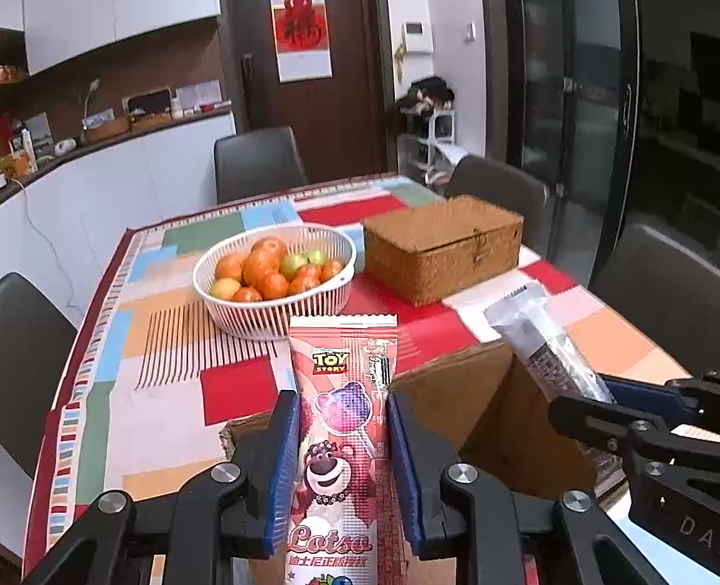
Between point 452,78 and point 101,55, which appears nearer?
point 101,55

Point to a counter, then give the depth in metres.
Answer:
(39, 179), 1.124 metres

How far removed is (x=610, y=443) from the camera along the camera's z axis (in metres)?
0.107

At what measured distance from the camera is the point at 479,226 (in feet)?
1.955

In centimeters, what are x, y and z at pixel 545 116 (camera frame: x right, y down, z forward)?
(88.7, -83.8, 152.7)

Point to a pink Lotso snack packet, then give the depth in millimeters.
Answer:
[345, 480], 100 millimeters

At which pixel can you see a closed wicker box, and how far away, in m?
(445,250), 0.545 m

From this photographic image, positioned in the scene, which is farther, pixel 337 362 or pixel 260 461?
pixel 337 362

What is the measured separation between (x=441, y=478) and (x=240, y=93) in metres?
2.279

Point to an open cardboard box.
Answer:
(479, 399)

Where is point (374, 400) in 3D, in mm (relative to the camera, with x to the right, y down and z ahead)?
(4, 33, 114)

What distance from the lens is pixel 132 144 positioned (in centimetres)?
151.2

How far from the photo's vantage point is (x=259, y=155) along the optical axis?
5.121 ft

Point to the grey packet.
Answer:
[547,349]

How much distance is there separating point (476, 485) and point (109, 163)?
201.2 centimetres

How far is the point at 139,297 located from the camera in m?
0.656

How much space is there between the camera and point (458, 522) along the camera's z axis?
2.53 inches

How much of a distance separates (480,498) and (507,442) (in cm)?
30.1

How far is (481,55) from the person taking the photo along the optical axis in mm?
1646

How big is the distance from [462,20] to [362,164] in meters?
1.189

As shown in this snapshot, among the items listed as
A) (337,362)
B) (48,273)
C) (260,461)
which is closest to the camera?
(260,461)

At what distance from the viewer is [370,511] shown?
95 millimetres
